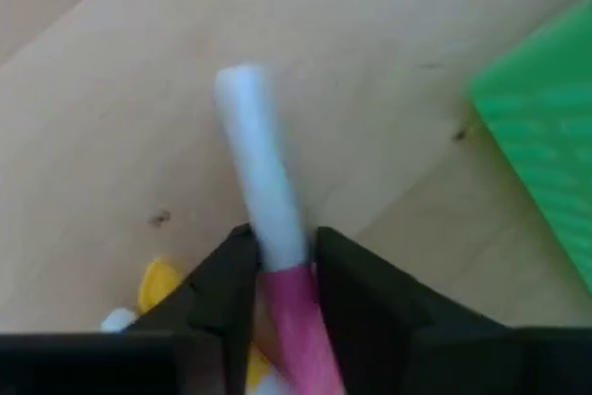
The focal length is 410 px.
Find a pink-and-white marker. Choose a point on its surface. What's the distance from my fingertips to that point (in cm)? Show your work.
Where the fingertips would meet: pixel (278, 242), depth ≈ 11.0 cm
Pink-and-white marker: pixel (243, 87), depth ≈ 9.7 cm
Forward = object depth - fingertip depth = 9.7 - 11.0 = -1.3 cm
Right of the fingertips ≈ -0.9 cm
Down from the fingertips ≈ -3.9 cm
Distance = √(forward² + right² + down²) = √((-1.3)² + (-0.9)² + (-3.9)²) = 4.2 cm
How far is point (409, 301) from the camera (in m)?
0.07
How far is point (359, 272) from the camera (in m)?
0.08
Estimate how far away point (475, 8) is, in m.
0.10
